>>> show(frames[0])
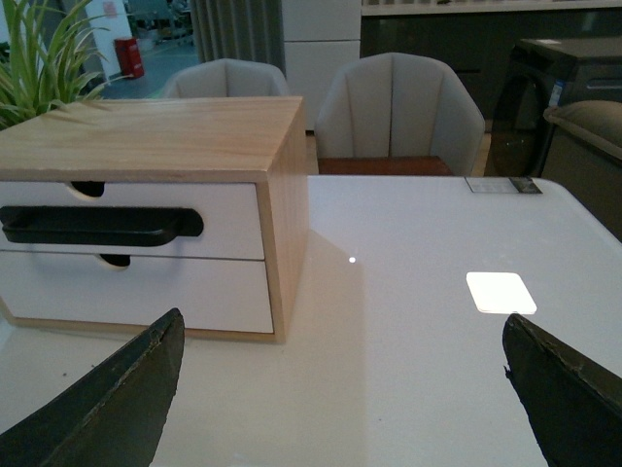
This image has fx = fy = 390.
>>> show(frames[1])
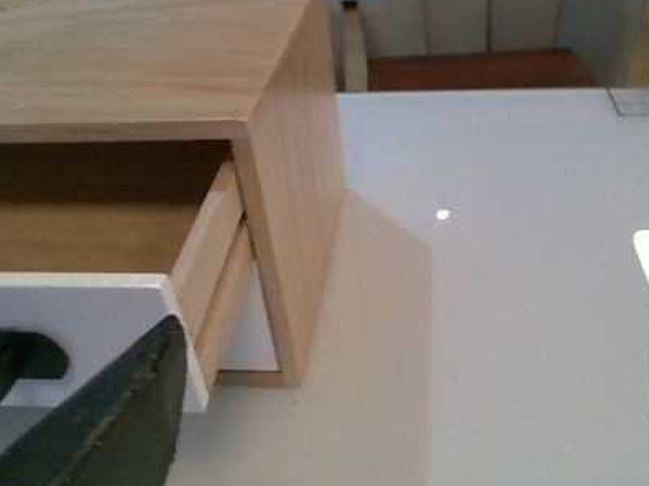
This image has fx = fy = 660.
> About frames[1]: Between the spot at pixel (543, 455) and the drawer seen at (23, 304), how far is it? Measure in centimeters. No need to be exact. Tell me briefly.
Straight line: 32 cm.
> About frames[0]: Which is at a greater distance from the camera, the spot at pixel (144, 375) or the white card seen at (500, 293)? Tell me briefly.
The white card seen at (500, 293), by depth.
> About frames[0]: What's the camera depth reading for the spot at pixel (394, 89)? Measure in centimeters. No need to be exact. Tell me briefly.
It's 113 cm away.
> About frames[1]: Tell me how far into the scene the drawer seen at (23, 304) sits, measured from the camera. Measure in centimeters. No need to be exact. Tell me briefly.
The camera is 28 cm from the drawer seen at (23, 304).
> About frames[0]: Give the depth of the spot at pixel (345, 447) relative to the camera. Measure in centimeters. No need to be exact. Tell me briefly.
Roughly 35 cm from the viewpoint.
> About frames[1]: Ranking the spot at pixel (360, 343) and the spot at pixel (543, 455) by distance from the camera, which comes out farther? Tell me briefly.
My answer is the spot at pixel (360, 343).
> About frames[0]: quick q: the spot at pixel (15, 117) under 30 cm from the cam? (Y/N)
N
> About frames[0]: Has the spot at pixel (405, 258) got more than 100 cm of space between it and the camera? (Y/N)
N
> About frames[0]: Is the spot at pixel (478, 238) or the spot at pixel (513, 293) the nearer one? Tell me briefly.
It looks like the spot at pixel (513, 293) is nearer.
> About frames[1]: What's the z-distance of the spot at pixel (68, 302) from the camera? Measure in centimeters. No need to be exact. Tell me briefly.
Approximately 27 cm.
